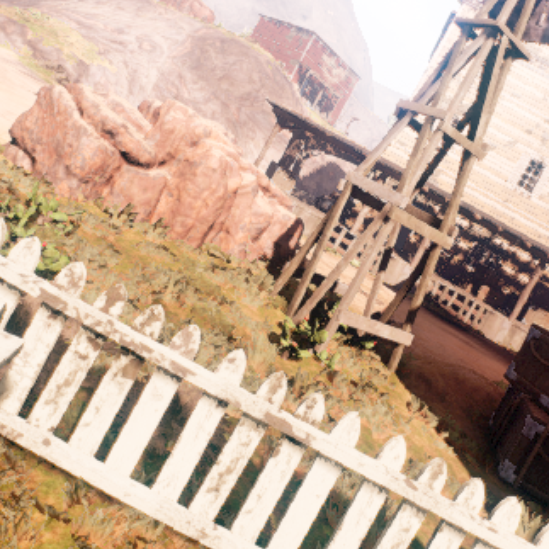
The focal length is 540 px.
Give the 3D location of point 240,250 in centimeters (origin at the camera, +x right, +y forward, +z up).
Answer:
(-57, 1010, 50)

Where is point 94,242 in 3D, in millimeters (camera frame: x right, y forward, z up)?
(-2227, 7177, 465)

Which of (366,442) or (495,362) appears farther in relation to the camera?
(495,362)

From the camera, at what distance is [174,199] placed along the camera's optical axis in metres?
9.35

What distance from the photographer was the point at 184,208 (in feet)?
30.2

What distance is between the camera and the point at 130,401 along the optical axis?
400cm

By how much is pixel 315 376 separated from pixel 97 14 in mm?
36163

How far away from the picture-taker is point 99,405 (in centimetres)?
320

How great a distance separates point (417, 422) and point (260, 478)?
4.35 meters

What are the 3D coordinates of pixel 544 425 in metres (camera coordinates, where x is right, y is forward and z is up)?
(3.23, 6.38, -1.76)

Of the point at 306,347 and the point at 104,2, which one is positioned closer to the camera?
the point at 306,347

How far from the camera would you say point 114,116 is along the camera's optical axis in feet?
28.4

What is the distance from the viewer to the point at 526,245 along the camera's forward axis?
17699 mm

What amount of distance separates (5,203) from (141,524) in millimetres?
4449

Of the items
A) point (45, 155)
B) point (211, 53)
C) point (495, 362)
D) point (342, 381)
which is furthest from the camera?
point (211, 53)

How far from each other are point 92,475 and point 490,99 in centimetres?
718

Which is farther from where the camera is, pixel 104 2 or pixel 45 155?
pixel 104 2

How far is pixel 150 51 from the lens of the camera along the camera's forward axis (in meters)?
33.6

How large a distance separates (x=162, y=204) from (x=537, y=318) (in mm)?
16589

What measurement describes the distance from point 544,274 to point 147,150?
1896 cm

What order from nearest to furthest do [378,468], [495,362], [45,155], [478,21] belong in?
1. [378,468]
2. [478,21]
3. [45,155]
4. [495,362]

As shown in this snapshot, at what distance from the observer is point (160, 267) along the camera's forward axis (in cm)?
703

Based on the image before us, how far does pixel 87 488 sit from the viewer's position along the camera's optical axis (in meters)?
3.34
